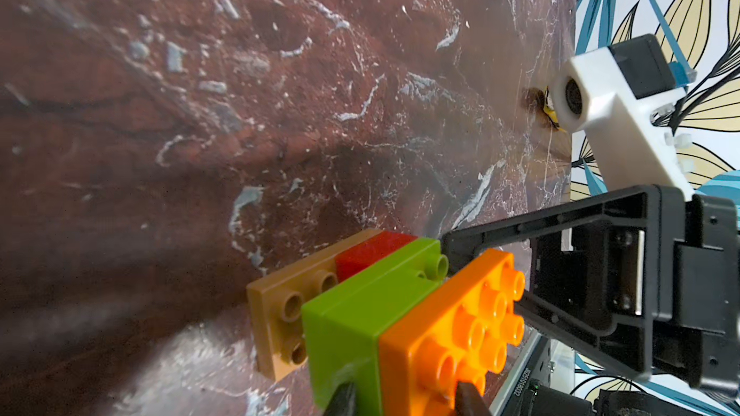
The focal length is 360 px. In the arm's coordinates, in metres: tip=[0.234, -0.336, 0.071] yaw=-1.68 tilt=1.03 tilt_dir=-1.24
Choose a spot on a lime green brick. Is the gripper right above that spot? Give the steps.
Lime green brick: pixel (346, 320)
Where the gripper would land: (403, 397)
Error right in the image ≈ -0.008 m
Error up in the image ≈ 0.020 m
Image right, in the arm's axes = (cos(yaw), sin(yaw)) = (cos(-1.68), sin(-1.68)) = (-0.109, -0.994)
Image up, in the arm's axes = (-sin(yaw), cos(yaw)) = (0.994, -0.109)
Move = error right · image right + error up · image up = -0.008 · (-0.109, -0.994) + 0.020 · (0.994, -0.109) = (0.021, 0.006) m
Target = tip + move = (0.234, -0.336) + (0.021, 0.006) = (0.255, -0.330) m
Distance to move = √(0.021² + 0.006²) = 0.022 m
Lined up (within 0.02 m)? 0.022 ≥ 0.02, so no
